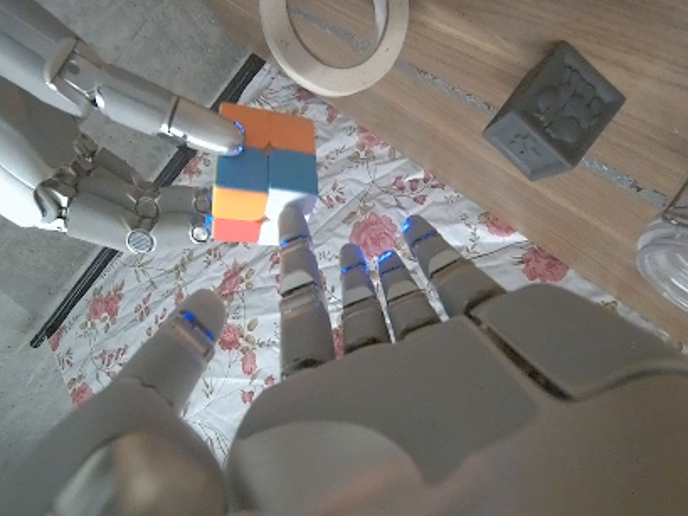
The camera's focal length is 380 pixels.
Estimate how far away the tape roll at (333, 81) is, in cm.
29.4
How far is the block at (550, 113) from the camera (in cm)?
23.3
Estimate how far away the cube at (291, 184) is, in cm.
19.0
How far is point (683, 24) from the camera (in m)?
0.18
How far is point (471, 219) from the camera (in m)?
0.61
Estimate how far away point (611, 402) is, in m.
0.05
